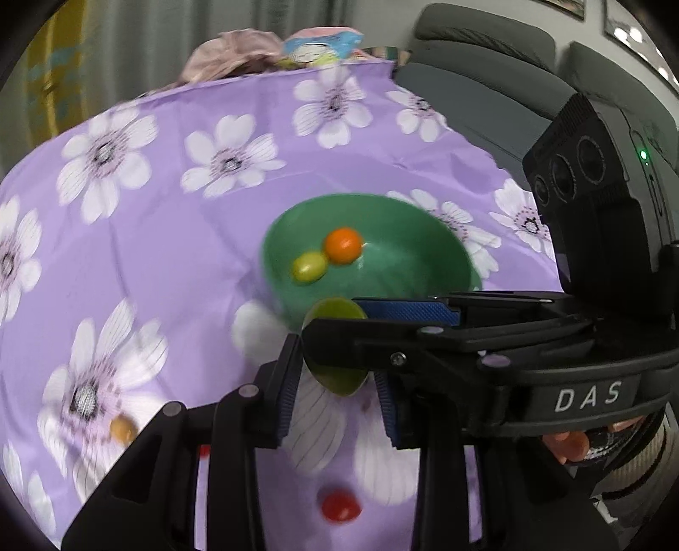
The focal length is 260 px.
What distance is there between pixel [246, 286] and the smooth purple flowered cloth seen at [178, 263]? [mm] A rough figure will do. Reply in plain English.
distance from pixel [246, 286] to the smooth purple flowered cloth seen at [178, 263] is roughly 131mm
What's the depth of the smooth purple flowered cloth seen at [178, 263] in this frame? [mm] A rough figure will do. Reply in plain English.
The z-distance from the camera to the smooth purple flowered cloth seen at [178, 263] is 296mm.
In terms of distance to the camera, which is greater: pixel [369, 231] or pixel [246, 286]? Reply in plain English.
Seen from the camera, of pixel [369, 231] and pixel [246, 286] the further one is pixel [369, 231].
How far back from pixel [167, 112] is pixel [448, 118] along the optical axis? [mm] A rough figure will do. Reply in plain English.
Seen from the camera, pixel [448, 118] lies further off than pixel [167, 112] by about 222mm.
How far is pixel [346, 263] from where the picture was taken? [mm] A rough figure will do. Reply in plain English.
The camera's distance to pixel [346, 263] comes out to 318mm.
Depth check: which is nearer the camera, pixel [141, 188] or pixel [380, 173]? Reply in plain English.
Depth-wise, of pixel [141, 188] and pixel [380, 173], the nearer is pixel [141, 188].
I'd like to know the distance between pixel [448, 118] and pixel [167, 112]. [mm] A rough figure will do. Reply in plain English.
The distance from pixel [448, 118] to pixel [167, 112] is 716mm.
